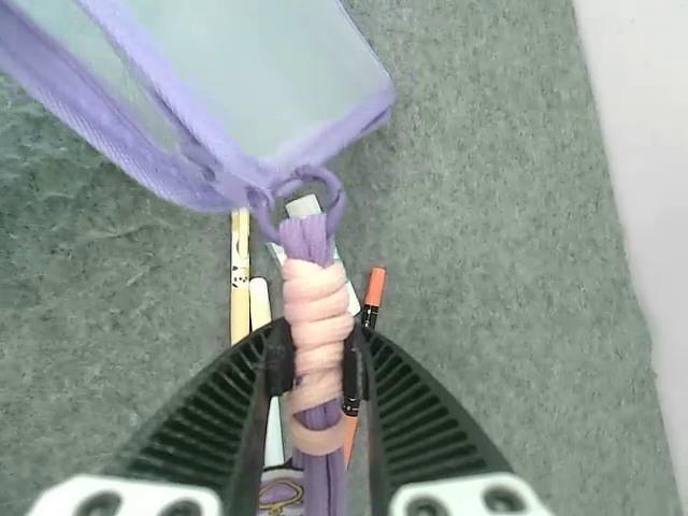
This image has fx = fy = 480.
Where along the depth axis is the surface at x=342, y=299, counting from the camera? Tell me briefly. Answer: Around 13.1 cm.
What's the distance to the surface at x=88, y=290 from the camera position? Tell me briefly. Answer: About 26.5 cm from the camera.
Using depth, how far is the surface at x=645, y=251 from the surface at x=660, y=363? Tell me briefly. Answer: 11.0 cm or so.
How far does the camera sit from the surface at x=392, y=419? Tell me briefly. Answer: It's about 9.5 cm away.
